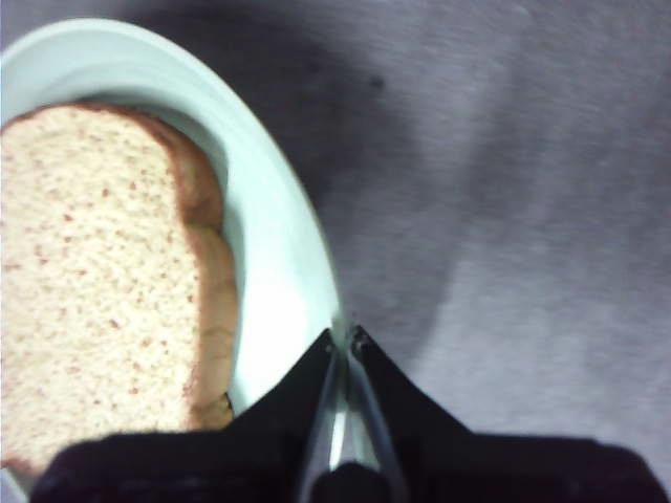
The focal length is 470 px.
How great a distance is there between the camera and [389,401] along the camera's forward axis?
3.56 inches

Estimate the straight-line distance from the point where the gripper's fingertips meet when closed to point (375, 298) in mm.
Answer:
47

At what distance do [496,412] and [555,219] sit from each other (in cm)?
7.3

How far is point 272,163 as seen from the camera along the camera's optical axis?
0.474ft

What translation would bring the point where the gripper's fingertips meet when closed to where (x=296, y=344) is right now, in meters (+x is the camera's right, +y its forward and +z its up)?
(-0.016, 0.027, -0.006)

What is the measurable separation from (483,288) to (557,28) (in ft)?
0.285

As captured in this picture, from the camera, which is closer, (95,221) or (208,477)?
(208,477)

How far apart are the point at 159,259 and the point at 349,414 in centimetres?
8.2

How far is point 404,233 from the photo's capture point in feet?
0.563

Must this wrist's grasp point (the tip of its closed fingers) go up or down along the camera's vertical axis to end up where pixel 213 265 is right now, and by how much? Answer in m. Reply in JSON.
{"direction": "up", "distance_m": 0.021}

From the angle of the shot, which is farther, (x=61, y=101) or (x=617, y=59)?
(x=61, y=101)

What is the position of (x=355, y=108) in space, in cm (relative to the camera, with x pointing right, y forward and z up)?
(0.4, 16.9, 5.1)

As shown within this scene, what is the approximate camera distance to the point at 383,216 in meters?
0.173

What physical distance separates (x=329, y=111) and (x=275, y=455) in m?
0.138

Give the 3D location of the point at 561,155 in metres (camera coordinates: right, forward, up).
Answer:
(0.071, 0.154, 0.031)

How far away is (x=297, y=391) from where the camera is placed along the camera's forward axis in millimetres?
94

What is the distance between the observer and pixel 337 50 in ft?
0.550

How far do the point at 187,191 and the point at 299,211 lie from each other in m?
0.039

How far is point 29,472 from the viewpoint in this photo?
0.187 meters

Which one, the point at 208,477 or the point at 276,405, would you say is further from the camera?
the point at 276,405

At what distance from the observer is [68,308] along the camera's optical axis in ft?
0.557

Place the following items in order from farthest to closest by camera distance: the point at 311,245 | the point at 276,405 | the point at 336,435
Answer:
1. the point at 311,245
2. the point at 336,435
3. the point at 276,405

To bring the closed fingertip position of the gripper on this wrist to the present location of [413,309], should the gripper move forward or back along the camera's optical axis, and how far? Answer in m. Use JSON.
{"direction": "forward", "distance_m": 0.042}

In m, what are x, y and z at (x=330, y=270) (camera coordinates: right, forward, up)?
(-0.004, 0.125, -0.006)

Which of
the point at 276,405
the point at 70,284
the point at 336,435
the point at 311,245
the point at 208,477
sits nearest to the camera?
the point at 208,477

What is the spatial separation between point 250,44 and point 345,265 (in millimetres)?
89

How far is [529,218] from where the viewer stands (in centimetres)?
16.0
